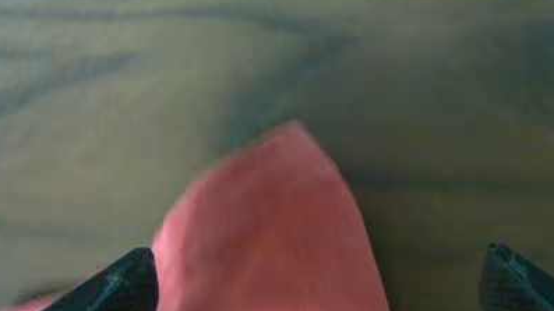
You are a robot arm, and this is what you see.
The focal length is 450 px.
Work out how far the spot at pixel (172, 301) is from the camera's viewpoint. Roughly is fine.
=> 0.13 m
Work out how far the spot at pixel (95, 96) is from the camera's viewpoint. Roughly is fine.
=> 0.16 m
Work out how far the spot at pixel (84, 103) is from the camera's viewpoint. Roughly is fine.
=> 0.16 m
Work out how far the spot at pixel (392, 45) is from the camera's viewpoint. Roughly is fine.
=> 0.14 m
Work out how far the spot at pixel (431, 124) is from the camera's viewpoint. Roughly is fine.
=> 0.14 m
